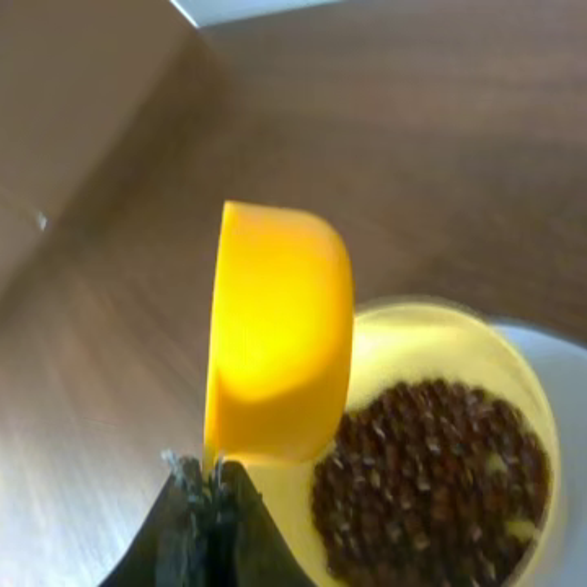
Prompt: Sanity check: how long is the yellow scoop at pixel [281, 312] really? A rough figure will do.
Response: 2 in

